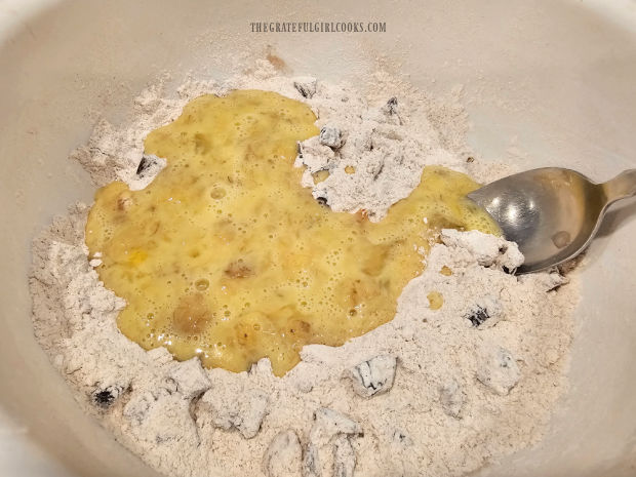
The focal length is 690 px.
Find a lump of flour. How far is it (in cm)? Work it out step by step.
Pixel: (485, 248)
Edge pixels: (442, 232), (522, 262)
Apparent span = √((522 − 442)² + (262 − 232)²) = 85 px
Actual span ≈ 3.6 cm
Depth = focal length × actual span / apparent span = 690 × 3.6 / 85 = 29.2 cm
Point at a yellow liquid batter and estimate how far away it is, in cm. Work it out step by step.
Pixel: (255, 241)
Edge pixels: (86, 238), (495, 232)
Apparent span = √((495 − 86)² + (238 − 232)²) = 409 px
Actual span ≈ 17.5 cm
Depth = focal length × actual span / apparent span = 690 × 17.5 / 409 = 29.5 cm
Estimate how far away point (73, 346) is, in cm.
26.6
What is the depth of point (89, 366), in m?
0.263
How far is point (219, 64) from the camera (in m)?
0.351
